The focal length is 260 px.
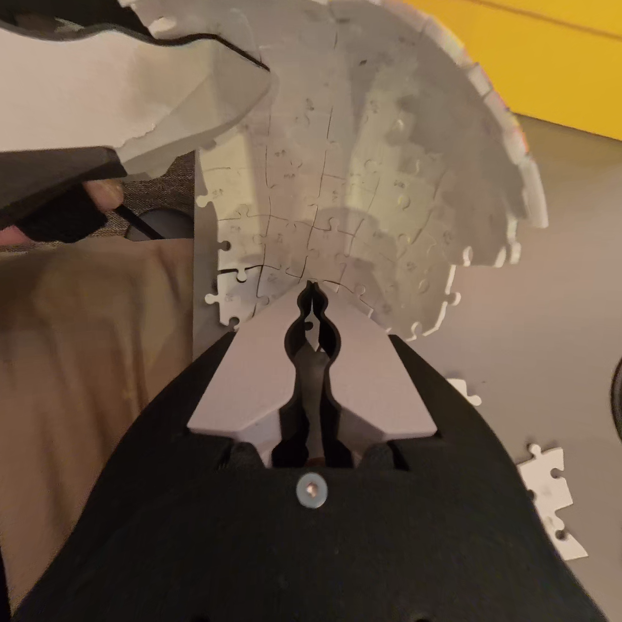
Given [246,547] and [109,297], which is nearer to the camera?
[246,547]

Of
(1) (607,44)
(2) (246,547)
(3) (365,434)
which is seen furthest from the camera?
(1) (607,44)

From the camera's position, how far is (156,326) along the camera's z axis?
157mm

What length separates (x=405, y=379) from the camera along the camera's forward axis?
78 mm

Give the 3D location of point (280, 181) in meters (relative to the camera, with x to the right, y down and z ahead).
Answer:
(-0.015, -0.061, 0.124)

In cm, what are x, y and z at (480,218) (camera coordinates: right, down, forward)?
(5.1, -2.8, 7.9)

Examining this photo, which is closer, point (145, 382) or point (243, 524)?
point (243, 524)

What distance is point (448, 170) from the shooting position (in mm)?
83

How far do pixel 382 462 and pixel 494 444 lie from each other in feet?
0.092

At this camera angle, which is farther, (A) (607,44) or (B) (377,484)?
(A) (607,44)

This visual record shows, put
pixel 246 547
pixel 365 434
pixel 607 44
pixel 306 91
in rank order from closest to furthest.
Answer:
pixel 246 547
pixel 365 434
pixel 306 91
pixel 607 44

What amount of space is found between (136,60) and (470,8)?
0.167m

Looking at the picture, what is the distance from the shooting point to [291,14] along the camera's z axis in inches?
2.50

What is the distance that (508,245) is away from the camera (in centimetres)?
7.1

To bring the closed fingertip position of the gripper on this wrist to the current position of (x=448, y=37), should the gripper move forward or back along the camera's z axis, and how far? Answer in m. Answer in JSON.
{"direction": "back", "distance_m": 0.101}

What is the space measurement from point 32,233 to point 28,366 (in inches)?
4.16

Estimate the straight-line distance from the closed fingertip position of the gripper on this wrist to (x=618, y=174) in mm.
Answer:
219

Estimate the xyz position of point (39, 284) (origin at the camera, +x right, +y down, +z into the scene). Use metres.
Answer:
(-0.158, -0.015, 0.152)

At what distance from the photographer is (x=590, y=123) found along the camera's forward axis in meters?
0.169

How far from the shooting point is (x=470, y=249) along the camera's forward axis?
0.282ft

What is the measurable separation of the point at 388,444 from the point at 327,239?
102 mm

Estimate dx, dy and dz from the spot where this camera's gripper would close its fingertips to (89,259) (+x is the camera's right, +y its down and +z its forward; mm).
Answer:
(-139, -17, 10)

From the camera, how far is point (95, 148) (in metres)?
0.062

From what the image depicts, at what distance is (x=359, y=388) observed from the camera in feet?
0.245

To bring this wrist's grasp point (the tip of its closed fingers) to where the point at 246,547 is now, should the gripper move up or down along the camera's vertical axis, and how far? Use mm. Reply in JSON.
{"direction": "down", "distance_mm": 53}

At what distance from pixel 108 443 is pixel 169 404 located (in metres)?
0.111

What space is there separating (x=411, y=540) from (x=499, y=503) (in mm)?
22
